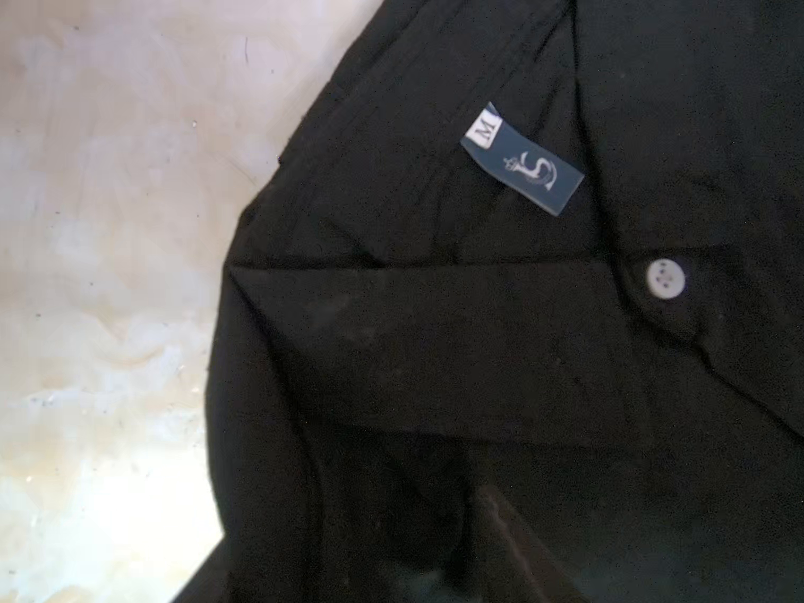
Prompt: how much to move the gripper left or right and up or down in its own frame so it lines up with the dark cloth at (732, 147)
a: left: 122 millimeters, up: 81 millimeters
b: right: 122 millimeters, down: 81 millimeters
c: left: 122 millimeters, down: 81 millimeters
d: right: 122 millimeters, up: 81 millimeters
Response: d

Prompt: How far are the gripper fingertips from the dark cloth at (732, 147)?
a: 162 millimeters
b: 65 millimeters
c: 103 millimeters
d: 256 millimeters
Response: a

